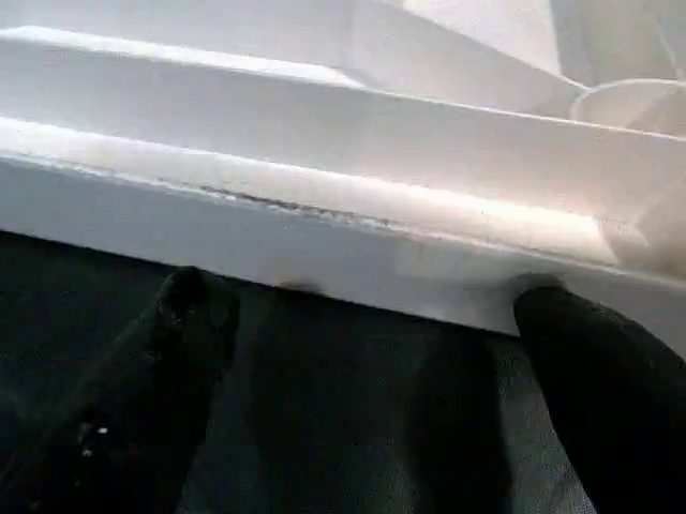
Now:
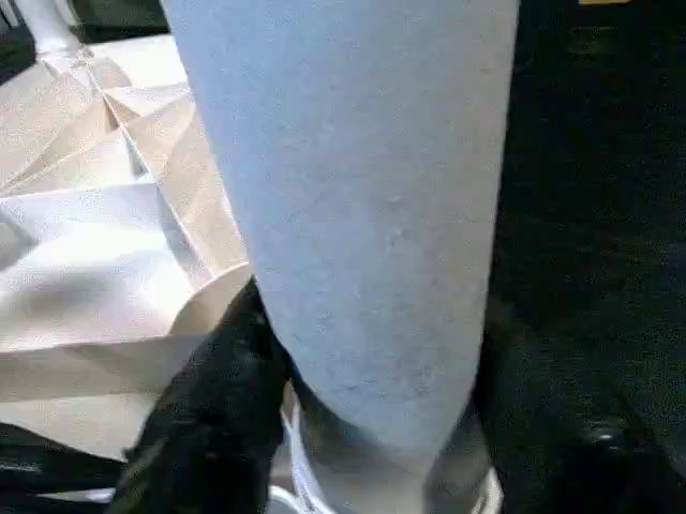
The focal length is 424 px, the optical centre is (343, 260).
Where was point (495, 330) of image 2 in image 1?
on the gripper
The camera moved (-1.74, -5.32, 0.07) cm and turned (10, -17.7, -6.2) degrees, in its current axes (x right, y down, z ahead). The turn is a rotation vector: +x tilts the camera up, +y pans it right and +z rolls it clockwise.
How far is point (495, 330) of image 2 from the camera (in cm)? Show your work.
Same point in image 1: it moves with the camera, so can't triangulate
Depth: about 8.1 cm
